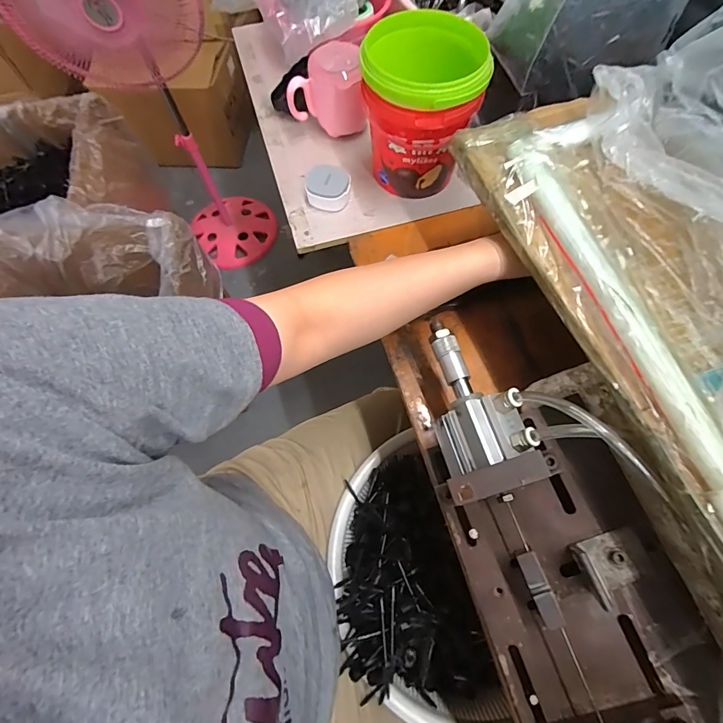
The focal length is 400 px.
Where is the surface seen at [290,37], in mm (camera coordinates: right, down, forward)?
(-87, -403, 487)

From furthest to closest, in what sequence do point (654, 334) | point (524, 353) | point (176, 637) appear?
point (524, 353)
point (654, 334)
point (176, 637)

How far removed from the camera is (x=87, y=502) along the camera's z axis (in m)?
0.175

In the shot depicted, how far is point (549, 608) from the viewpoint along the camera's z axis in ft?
0.943

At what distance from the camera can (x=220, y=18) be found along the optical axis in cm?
122.6

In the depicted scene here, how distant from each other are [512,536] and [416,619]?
0.198 meters

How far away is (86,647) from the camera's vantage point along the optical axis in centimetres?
15.9

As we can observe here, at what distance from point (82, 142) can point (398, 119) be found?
90.9 centimetres

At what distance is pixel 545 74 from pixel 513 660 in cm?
54.7

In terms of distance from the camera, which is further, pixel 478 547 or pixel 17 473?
pixel 478 547

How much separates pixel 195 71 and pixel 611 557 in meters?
1.555

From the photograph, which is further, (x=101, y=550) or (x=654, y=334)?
(x=654, y=334)

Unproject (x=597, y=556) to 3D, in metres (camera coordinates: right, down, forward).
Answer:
(0.182, 0.150, 0.306)

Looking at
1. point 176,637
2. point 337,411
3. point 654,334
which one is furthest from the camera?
point 337,411

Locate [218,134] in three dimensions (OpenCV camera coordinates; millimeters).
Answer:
(-514, -822, 1435)

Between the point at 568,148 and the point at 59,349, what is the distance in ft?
1.293

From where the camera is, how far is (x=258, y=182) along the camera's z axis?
1.586m

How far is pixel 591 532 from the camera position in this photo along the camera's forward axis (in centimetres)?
31.5

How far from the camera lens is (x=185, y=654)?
0.618 ft

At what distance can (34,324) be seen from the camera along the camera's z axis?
17.1cm

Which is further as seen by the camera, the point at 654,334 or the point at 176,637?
the point at 654,334

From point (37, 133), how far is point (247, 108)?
669 mm

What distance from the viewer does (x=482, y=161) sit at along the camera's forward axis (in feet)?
1.153
